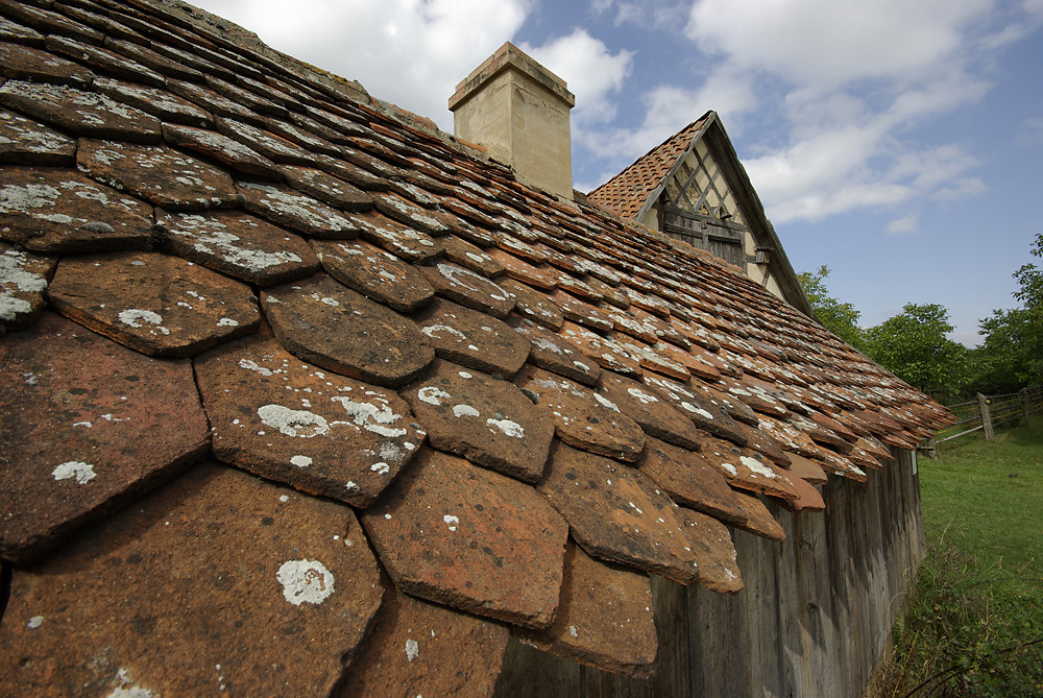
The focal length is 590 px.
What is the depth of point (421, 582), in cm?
138.4
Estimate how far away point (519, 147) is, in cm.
448.2
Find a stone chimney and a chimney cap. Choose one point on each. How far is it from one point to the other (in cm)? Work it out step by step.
Stone chimney: pixel (518, 117), depth ≈ 447.0 cm
Chimney cap: pixel (504, 64), depth ≈ 434.8 cm
Difference in the image plane ≈ 36.0 cm
Depth difference = 447.0 - 434.8 = 12.2 cm
Distance = √(difference in the image plane² + depth difference²) = √(36.0² + 12.2²) = 38.0 cm
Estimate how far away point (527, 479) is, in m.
1.663
